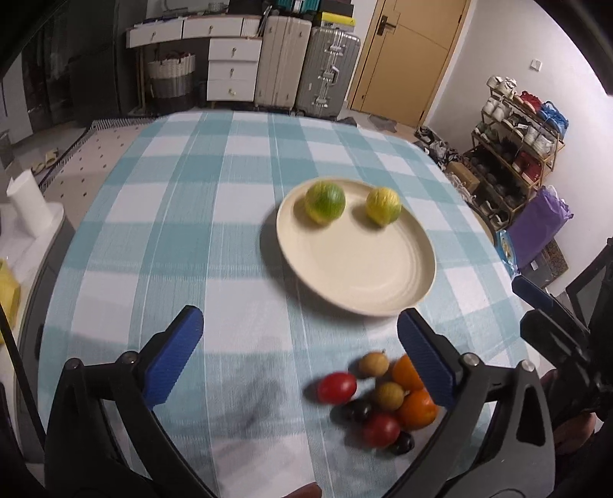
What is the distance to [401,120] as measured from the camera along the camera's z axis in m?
2.258

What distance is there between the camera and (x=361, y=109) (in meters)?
2.159

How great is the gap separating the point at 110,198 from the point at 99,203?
0.020 m

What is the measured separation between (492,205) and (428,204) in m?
1.585

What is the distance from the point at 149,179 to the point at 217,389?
31.2 centimetres

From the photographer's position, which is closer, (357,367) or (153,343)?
(153,343)

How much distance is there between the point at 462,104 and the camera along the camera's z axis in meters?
1.673

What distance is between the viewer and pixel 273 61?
4.223 ft

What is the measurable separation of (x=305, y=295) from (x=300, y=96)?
1.750 metres

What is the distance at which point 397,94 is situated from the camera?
6.545ft

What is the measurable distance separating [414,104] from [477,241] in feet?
7.998

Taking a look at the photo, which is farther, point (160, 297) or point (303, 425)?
point (160, 297)

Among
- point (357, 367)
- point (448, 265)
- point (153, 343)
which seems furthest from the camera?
point (448, 265)

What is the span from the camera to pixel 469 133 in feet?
5.512

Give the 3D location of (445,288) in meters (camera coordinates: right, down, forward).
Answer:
(0.208, 0.069, 0.288)

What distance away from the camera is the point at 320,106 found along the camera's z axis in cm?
163.5

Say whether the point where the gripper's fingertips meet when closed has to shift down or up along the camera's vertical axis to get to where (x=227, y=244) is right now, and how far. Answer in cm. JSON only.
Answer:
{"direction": "up", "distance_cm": 2.9}

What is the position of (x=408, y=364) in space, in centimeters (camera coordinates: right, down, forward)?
(10.0, 11.5, 18.1)

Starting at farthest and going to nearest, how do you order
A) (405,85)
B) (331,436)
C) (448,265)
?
(405,85), (448,265), (331,436)

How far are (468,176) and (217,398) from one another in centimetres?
196.7

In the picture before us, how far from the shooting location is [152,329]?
0.182 metres

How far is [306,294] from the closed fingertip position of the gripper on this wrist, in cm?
11.8

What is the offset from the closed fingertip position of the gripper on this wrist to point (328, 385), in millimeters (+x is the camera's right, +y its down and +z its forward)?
(24, 85, 37)

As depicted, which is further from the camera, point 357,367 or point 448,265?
point 448,265

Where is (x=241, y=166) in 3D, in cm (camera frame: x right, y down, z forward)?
(-9.6, -12.0, 36.4)

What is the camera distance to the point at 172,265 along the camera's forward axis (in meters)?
0.231

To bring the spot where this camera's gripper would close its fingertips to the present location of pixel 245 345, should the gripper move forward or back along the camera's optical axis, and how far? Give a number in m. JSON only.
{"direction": "forward", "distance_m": 0.067}
